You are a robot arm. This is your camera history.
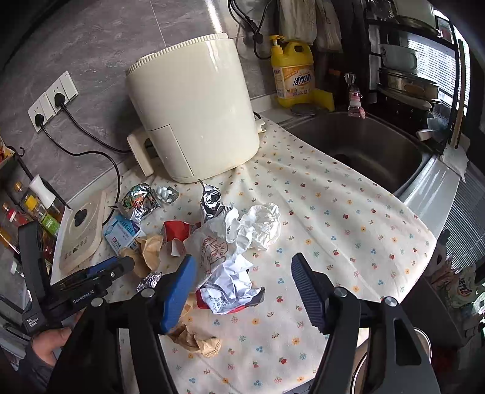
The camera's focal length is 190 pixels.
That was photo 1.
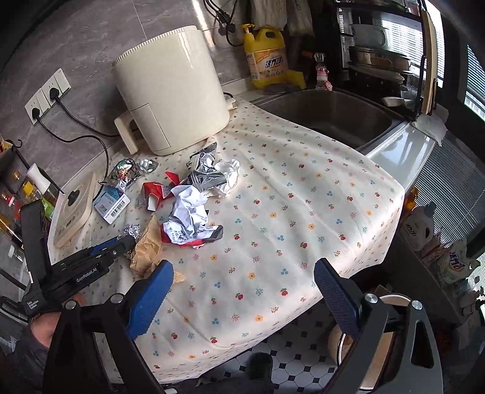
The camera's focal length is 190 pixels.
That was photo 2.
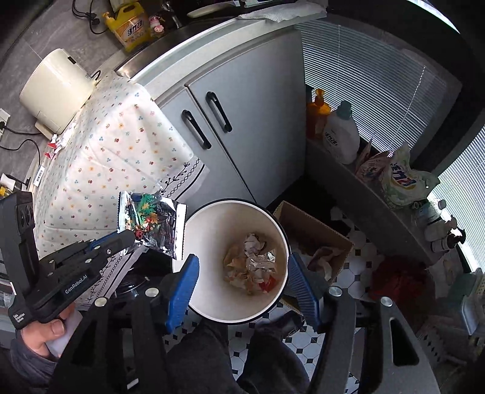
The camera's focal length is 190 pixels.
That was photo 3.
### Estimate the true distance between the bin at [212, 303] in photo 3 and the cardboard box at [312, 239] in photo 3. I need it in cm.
The distance is about 46.2 centimetres.

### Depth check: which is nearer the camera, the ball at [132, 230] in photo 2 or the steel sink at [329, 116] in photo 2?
I'd say the ball.

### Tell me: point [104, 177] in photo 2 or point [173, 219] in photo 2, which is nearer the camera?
Point [173, 219] in photo 2 is the nearer one.

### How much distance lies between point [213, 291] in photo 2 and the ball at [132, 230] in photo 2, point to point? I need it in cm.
Looks like 13.7 centimetres.

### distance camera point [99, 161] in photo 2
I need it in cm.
Depth: 45.7 centimetres.

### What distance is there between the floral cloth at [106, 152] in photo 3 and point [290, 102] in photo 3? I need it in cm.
They're about 49.7 centimetres apart.

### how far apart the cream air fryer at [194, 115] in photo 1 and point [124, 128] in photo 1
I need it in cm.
My estimate is 29.8 centimetres.

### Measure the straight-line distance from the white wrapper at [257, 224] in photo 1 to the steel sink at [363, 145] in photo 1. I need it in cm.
About 47.3 centimetres apart.

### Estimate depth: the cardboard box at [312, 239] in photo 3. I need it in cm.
The camera is 67.4 centimetres from the cardboard box at [312, 239] in photo 3.

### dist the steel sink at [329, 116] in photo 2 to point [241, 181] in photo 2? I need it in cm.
Somewhere around 45.4 centimetres.

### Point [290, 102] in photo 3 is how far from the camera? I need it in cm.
Point [290, 102] in photo 3 sits about 48.2 centimetres away.

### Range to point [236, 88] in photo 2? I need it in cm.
I'd say 54.3 centimetres.

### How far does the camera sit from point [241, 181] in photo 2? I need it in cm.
The camera is 27.8 centimetres from point [241, 181] in photo 2.

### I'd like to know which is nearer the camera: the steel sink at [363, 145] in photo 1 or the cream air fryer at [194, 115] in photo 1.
The cream air fryer is closest.

